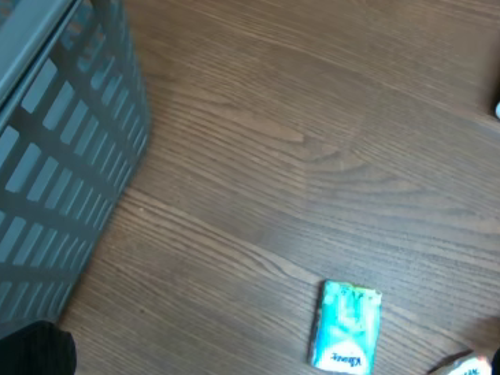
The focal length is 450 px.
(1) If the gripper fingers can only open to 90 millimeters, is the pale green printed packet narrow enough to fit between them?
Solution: Yep
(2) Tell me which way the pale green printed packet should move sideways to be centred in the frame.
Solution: Left
